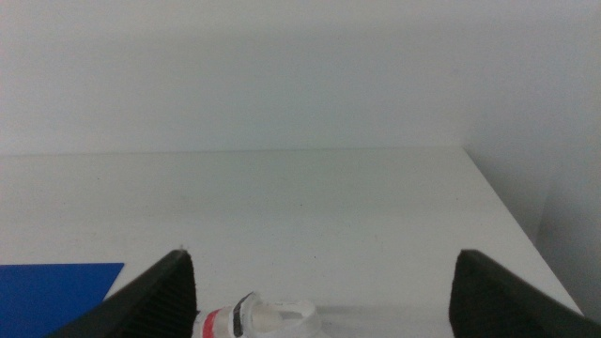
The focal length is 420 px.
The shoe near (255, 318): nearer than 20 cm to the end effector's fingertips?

yep

